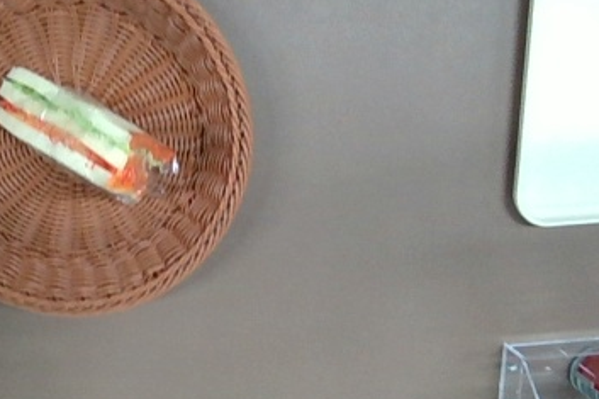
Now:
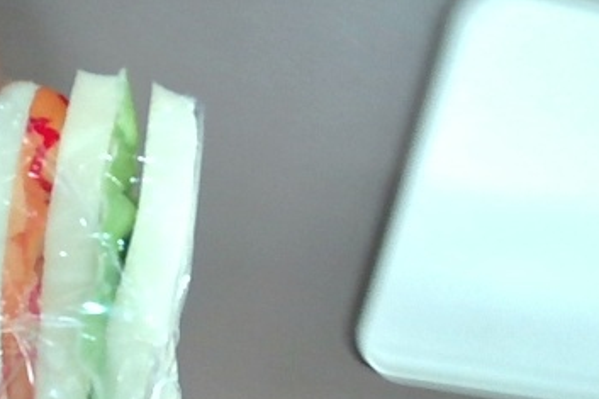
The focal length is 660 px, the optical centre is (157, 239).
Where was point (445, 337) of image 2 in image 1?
[580, 187]
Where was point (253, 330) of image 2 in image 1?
[435, 216]
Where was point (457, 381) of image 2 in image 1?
[597, 219]
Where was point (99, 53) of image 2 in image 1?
[291, 44]
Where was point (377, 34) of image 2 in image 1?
out of view
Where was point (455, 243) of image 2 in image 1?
[572, 115]
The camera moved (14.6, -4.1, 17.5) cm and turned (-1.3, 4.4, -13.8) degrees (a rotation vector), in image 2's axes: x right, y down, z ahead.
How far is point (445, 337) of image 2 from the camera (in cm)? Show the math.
In image 1: (580, 187)
Lens distortion: small
With the camera's turn undone = (580, 187) rotated by (1.3, -4.4, 13.8) degrees = (514, 267)
Parallax in y = 267 − 337 = -70 px
Pixels from centre = 267 − 239 = 28 px
Depth = (focal length × move down − pixels from centre × move ahead) / parallax = (660 × (-4.1) − 28 × 17.5) / (-70) = (-2706 − 490) / (-70) = -3196 / (-70) = 45.7 cm
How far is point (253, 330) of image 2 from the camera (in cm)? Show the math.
In image 1: (435, 216)
Lens distortion: small
With the camera's turn undone = (435, 216) rotated by (1.3, -4.4, 13.8) degrees = (377, 261)
Parallax in x = 377 − 253 = 124 px
Pixels from centre = 377 − 157 = 220 px
Depth = (focal length × move right − pixels from centre × move ahead) / parallax = (660 × 14.6 − 220 × 17.5) / 124 = (9636 − 3850) / 124 = 5786 / 124 = 46.7 cm
